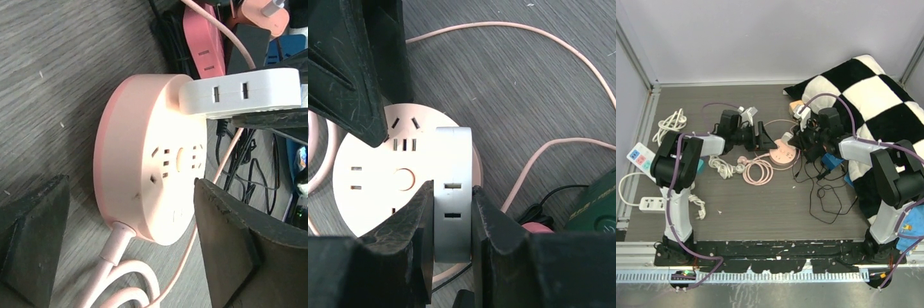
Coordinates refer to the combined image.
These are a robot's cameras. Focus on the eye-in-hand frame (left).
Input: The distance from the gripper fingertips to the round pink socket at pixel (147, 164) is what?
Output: 0.018 m.
